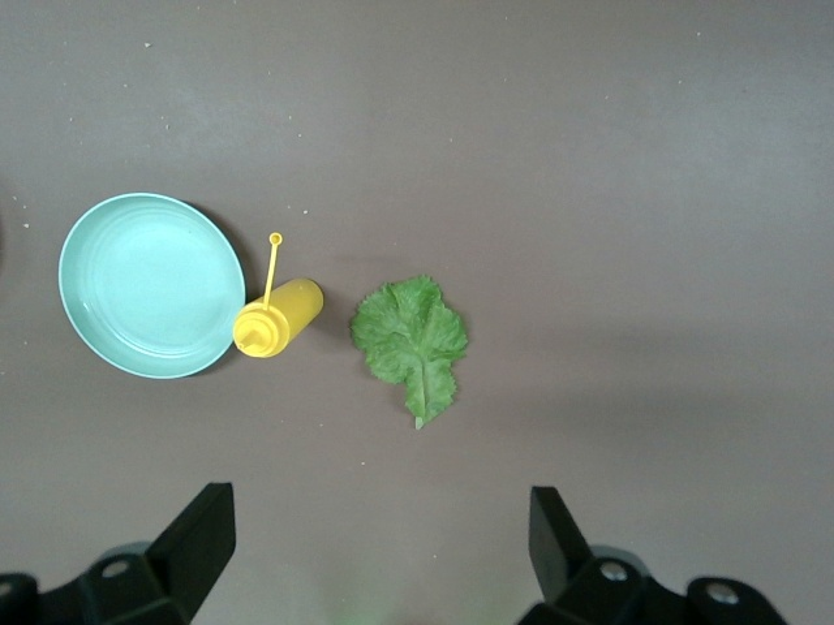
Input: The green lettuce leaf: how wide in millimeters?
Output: 112
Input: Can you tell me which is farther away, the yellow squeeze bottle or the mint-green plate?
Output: mint-green plate
